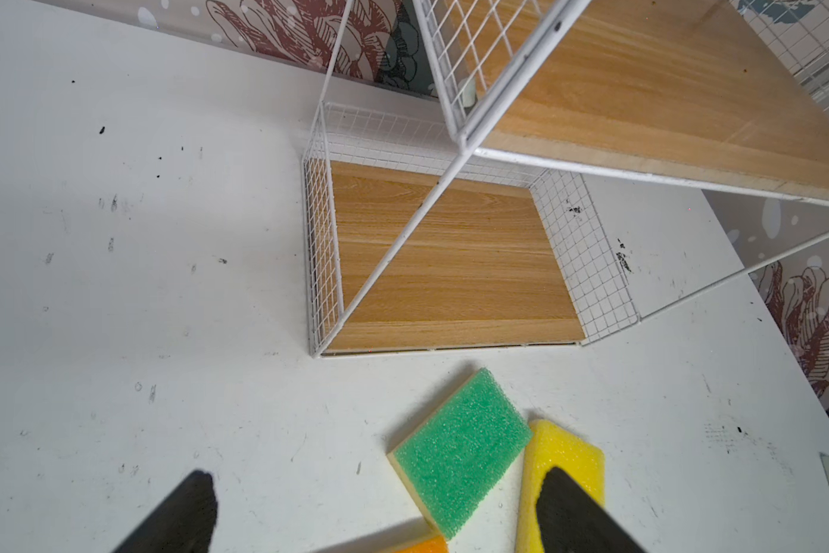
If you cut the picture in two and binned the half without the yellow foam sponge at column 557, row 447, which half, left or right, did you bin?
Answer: Left.
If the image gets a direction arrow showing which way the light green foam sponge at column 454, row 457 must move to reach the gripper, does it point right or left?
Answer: Left.
